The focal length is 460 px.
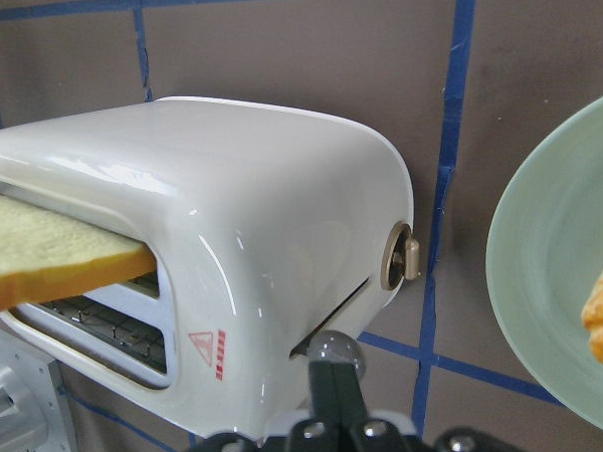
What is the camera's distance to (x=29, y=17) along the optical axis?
424 mm

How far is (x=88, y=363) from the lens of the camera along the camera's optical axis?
0.24 meters

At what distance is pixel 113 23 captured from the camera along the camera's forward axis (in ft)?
1.23

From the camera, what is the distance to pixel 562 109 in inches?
9.31

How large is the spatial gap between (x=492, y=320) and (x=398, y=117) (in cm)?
14.1

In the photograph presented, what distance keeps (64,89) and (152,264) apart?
31.4 centimetres

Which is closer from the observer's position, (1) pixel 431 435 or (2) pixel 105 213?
(2) pixel 105 213

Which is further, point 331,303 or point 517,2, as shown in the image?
point 517,2

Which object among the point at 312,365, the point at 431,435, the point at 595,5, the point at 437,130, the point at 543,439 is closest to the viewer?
the point at 312,365

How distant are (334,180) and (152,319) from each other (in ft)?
0.34

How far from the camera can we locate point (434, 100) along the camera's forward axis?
0.876 feet

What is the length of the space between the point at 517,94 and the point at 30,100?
452 millimetres

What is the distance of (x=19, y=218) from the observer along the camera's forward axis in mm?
204

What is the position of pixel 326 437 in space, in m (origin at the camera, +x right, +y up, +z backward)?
(0.006, -0.050, -0.110)

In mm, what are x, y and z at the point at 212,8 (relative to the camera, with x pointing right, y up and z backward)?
(-62, 152, -321)

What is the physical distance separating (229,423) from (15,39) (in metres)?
0.44

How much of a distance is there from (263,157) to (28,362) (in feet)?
2.02

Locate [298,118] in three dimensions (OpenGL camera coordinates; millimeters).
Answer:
(-2, 67, -286)

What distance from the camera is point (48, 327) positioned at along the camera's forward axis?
0.26m

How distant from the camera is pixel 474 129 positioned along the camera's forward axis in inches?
10.28

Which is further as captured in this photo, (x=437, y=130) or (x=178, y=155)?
(x=437, y=130)

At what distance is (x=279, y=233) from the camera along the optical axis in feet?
0.58

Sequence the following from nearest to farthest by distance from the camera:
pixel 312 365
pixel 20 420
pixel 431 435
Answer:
1. pixel 312 365
2. pixel 431 435
3. pixel 20 420
